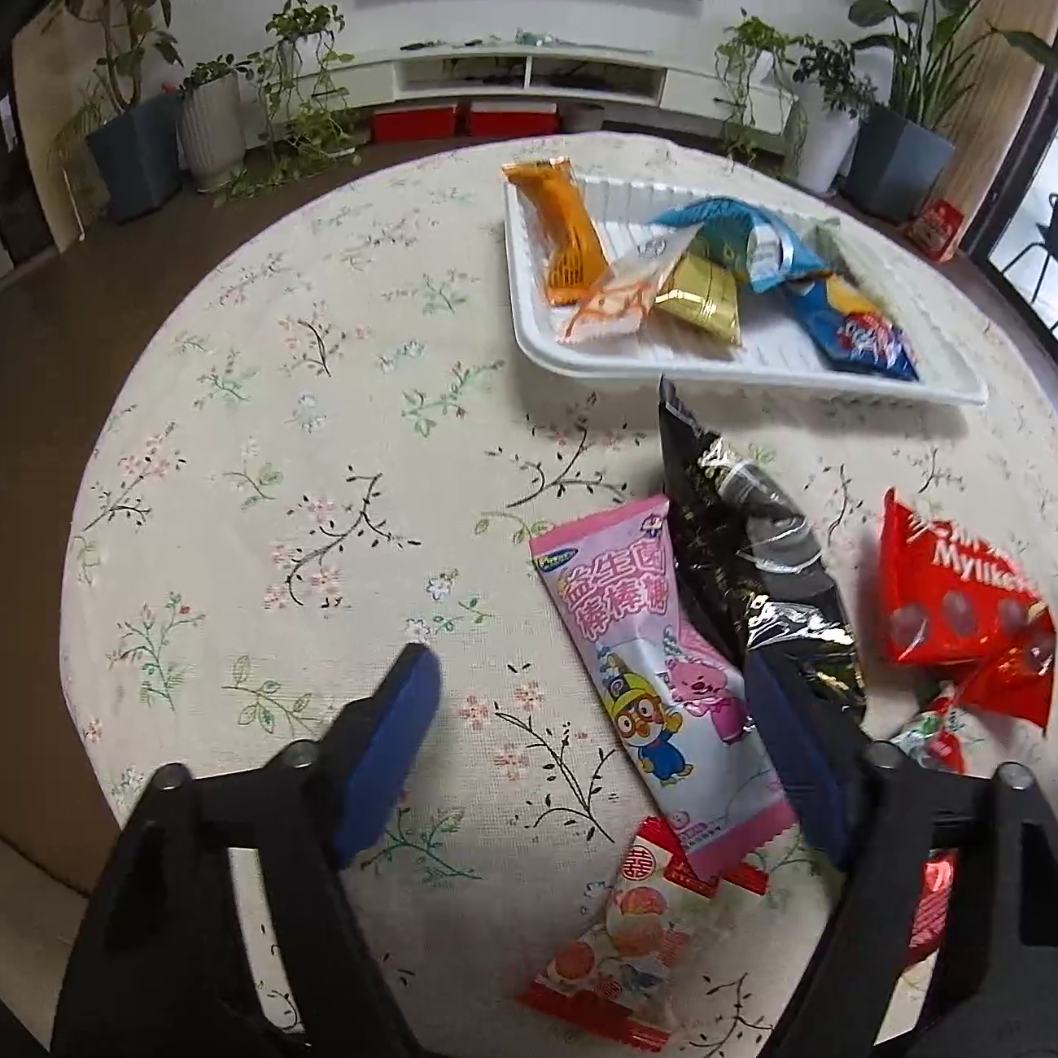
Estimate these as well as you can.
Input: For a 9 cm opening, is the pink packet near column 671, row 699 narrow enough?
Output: yes
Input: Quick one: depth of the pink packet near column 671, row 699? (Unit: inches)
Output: approximately 5.1 in
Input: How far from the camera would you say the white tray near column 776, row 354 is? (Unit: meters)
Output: approximately 0.240 m
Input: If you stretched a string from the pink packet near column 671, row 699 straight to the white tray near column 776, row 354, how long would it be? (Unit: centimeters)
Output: approximately 19.1 cm
